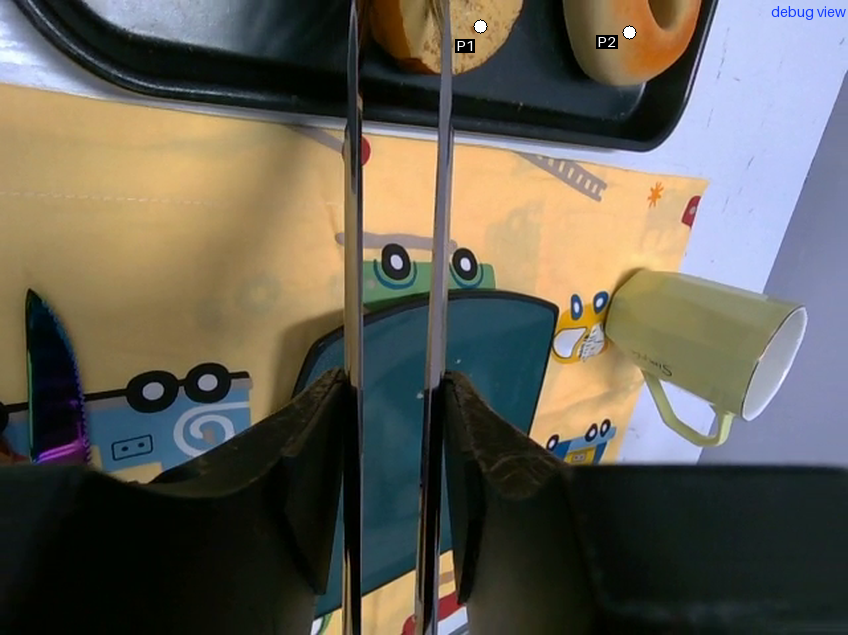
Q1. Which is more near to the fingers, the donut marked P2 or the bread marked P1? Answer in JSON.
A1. {"value": "bread"}

